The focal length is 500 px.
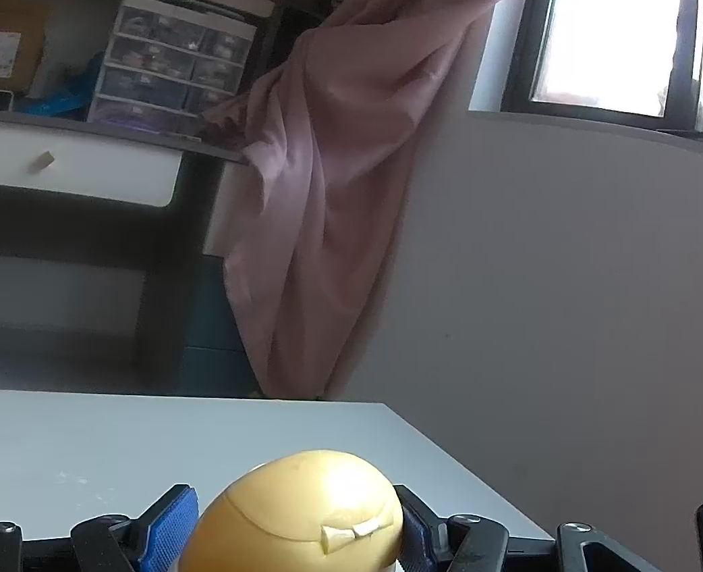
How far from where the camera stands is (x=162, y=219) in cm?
137.8

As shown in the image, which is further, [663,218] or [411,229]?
[411,229]

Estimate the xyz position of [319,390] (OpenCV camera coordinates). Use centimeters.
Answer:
(-8.1, 26.3, 127.0)

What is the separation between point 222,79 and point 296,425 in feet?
3.707

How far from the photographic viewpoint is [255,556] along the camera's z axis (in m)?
0.088

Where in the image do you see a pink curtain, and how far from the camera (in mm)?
[341, 177], 1146 mm

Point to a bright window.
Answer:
[632, 9]

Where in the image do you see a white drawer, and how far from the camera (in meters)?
[45, 167], 0.851 meters

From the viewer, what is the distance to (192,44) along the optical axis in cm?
119.7

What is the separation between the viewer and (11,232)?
1.257 meters

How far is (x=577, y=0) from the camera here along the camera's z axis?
984mm

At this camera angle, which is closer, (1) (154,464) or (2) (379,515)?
(2) (379,515)

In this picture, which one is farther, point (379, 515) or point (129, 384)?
point (129, 384)

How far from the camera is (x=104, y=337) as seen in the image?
1.497m

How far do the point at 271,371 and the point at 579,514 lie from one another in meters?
0.783

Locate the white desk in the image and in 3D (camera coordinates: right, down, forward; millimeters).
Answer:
[65, 440], at (-187, 96, 284)

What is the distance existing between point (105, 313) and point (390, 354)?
933 millimetres

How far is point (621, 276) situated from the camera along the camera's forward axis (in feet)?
2.446

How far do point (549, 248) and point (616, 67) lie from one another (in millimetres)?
461

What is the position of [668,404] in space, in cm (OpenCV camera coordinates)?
(48.1, 15.2, 64.1)

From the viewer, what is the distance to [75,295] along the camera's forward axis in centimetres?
142.0
